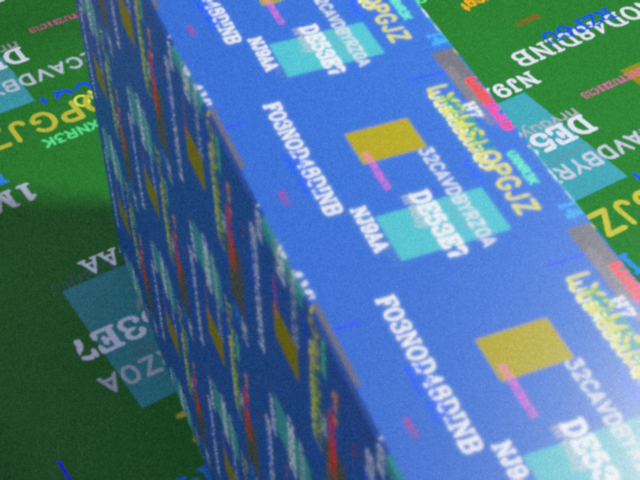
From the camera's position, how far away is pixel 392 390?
0.238 metres

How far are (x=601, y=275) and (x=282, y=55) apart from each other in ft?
0.317

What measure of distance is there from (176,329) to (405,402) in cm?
22.0

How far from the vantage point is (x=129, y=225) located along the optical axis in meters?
0.494

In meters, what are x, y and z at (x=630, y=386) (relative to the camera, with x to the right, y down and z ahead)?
(0.055, 0.026, 0.237)

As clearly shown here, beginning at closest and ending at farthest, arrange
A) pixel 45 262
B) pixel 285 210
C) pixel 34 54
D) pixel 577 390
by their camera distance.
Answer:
1. pixel 577 390
2. pixel 285 210
3. pixel 45 262
4. pixel 34 54

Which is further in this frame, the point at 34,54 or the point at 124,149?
the point at 34,54

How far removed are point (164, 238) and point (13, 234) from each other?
16.6cm

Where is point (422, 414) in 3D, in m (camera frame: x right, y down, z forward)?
(0.018, 0.031, 0.234)

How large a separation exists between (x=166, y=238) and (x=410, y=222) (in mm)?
156

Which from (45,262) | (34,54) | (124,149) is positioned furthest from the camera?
(34,54)

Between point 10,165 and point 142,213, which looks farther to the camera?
point 10,165

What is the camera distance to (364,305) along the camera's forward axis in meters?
0.253

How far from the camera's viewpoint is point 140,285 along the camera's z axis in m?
0.513

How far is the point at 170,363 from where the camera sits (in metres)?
0.488

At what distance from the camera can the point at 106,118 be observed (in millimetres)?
472

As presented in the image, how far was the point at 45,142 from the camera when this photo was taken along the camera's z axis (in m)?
0.603

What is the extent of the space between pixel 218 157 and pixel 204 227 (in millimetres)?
45

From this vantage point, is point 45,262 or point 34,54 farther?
point 34,54

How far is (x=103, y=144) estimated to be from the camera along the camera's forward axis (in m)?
0.503

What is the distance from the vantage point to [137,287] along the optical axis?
1.720 ft

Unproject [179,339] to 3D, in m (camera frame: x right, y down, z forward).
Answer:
(-0.047, 0.033, 0.446)
